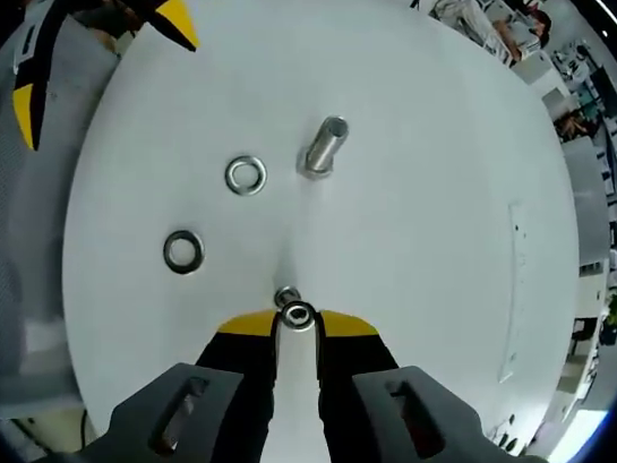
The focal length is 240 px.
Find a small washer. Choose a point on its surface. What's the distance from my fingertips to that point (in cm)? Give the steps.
Where the fingertips would meet: at (295, 316), depth ≈ 12.5 cm
Small washer: at (246, 161), depth ≈ 20.4 cm
Forward = object depth − fingertip depth = 20.4 − 12.5 = 7.9 cm
Right of the fingertips ≈ -4.0 cm
Down from the fingertips ≈ -10.1 cm
Straight-line distance = √(forward² + right² + down²) = √(7.9² + (-4.0)² + (-10.1)²) = 13.4 cm
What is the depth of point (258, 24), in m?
0.250
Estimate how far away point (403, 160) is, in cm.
22.9
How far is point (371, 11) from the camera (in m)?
0.298
